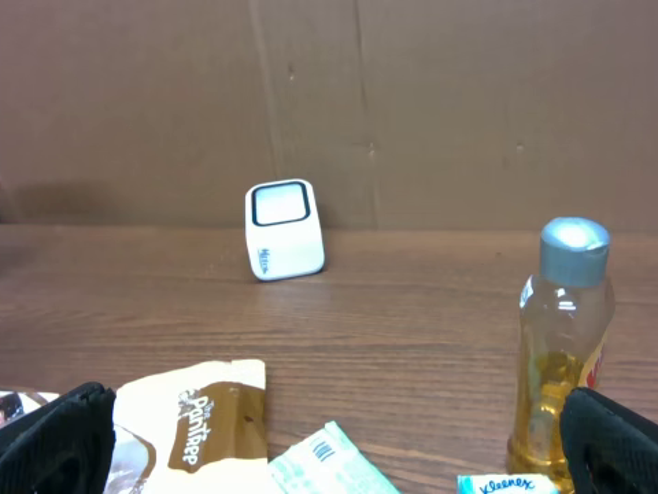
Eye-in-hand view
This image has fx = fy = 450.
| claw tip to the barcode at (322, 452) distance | 0.216 metres |
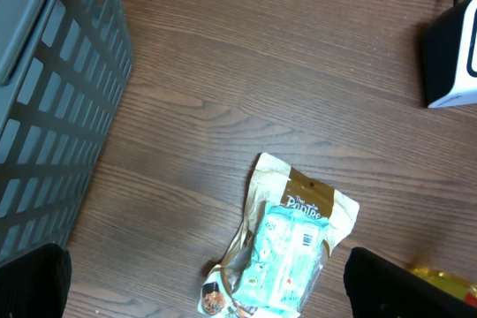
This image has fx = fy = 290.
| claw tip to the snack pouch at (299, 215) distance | 0.280 metres |
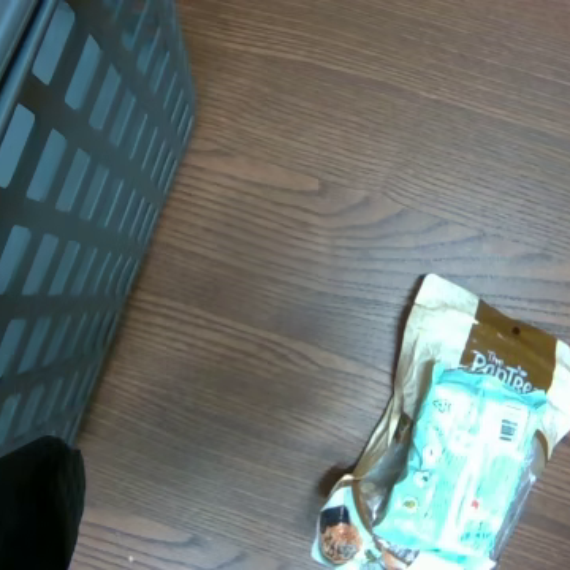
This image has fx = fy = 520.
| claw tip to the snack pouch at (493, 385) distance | 0.281 metres |
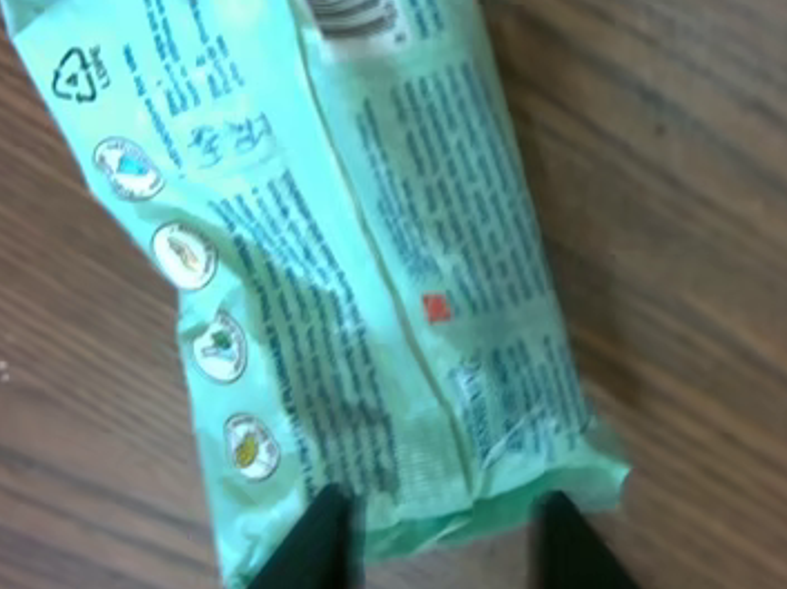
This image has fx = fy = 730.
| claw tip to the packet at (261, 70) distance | 0.077 metres |
